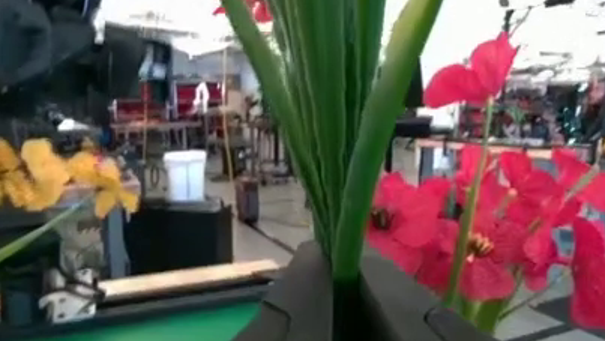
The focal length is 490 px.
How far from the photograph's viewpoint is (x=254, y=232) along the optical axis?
4.048 metres

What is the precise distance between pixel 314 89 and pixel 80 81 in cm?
29.9

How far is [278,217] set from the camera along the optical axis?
14.696 ft

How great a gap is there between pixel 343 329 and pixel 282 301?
0.83 inches

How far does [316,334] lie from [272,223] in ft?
14.025

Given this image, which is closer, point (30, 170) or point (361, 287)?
point (361, 287)

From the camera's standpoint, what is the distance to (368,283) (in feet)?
0.276

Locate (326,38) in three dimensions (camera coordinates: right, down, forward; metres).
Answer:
(0.004, -0.024, 0.090)

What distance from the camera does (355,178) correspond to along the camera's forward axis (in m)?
0.088

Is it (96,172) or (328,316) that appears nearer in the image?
(328,316)

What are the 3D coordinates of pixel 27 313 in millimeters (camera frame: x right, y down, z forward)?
(-338, 175, 575)

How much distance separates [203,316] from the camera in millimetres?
655

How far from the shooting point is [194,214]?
2.549 m

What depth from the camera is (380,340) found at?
72mm

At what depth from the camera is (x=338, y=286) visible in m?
0.087

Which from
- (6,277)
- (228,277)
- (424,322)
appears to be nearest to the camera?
(424,322)

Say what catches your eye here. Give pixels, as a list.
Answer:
- upright red flower stem [349,149]
